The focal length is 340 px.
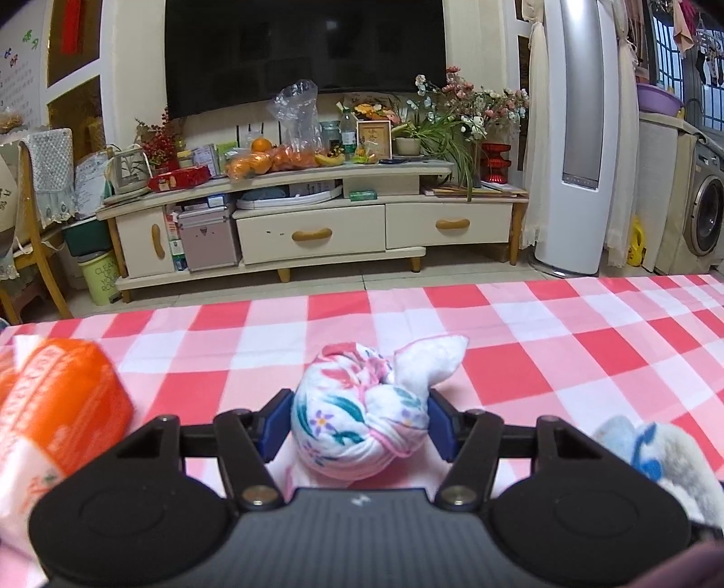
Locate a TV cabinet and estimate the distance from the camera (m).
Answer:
[312, 225], 1.107 m

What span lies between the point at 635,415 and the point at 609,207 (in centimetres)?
126.0

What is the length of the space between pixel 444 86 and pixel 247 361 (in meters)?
1.339

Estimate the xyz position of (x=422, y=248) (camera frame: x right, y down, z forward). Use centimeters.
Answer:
(22.2, -24.3, 119.2)

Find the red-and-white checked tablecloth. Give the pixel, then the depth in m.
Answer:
(543, 326), 0.243 m

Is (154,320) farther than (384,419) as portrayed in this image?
Yes

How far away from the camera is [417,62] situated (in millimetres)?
1027

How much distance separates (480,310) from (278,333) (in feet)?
0.529

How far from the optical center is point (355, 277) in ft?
4.016

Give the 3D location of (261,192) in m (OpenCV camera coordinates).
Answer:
(-0.355, -0.441, 1.113)

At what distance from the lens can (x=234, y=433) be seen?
85 millimetres

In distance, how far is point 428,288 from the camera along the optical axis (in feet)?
0.969

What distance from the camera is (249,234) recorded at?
3.573 feet

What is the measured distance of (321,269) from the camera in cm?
128.0

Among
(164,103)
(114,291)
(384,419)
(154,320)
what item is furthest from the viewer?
(114,291)

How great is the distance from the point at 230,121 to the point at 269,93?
8.02 inches

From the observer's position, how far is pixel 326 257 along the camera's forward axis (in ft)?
3.839

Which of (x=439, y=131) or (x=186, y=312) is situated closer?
(x=186, y=312)

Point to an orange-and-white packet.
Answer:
(49,407)

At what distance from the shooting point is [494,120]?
109.8cm
